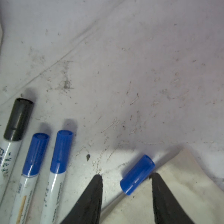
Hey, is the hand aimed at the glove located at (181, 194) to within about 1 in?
Nope

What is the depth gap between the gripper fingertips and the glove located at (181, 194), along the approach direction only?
0.9 cm

